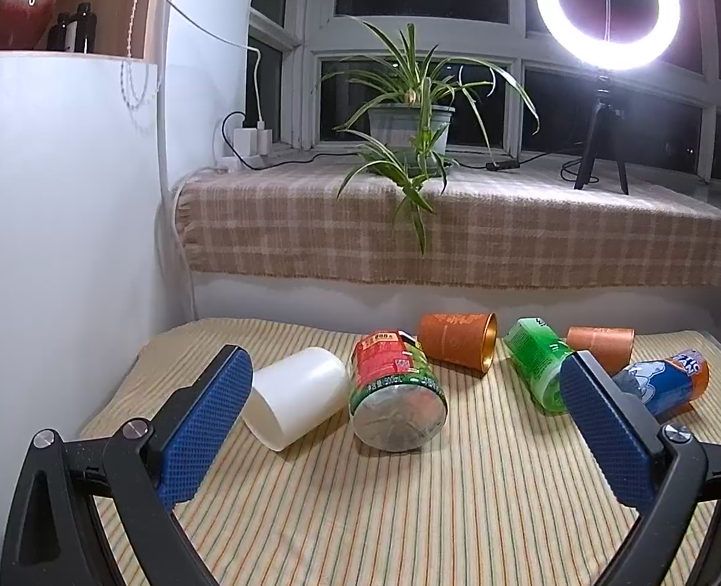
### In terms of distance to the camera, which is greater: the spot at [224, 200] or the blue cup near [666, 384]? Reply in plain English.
The farther one is the spot at [224, 200].

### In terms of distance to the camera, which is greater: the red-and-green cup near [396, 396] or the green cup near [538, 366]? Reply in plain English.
The farther one is the green cup.

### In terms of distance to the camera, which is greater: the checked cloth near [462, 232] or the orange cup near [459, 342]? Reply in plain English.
The farther one is the checked cloth.

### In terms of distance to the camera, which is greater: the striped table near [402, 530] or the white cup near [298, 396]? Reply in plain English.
The farther one is the white cup.

